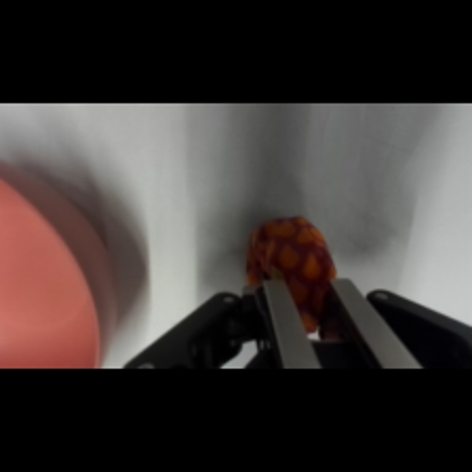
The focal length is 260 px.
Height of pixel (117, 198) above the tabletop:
0.0 centimetres.
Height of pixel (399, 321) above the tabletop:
6.9 centimetres.
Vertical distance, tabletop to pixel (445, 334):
8.0 centimetres.
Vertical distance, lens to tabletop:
15.8 centimetres.
